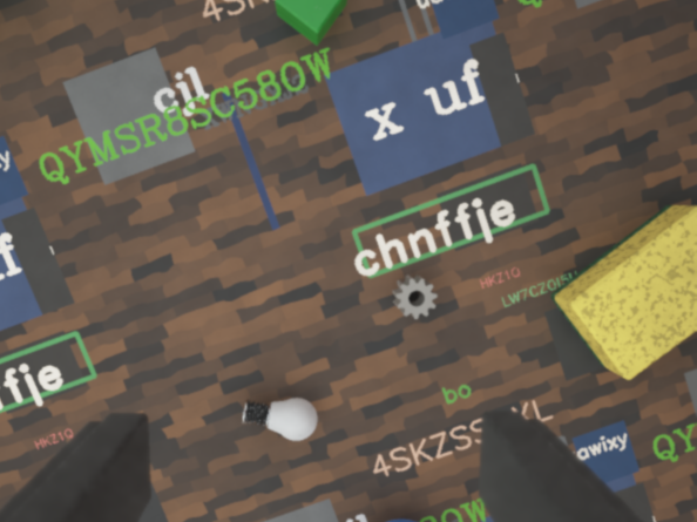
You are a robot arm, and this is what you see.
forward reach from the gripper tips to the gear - 11.1 inches.
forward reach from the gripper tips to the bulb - 10.6 inches.
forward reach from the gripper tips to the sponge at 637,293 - 10.2 inches.
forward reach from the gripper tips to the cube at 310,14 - 10.4 inches.
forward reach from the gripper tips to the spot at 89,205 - 11.5 inches.
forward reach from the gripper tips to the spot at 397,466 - 11.6 inches.
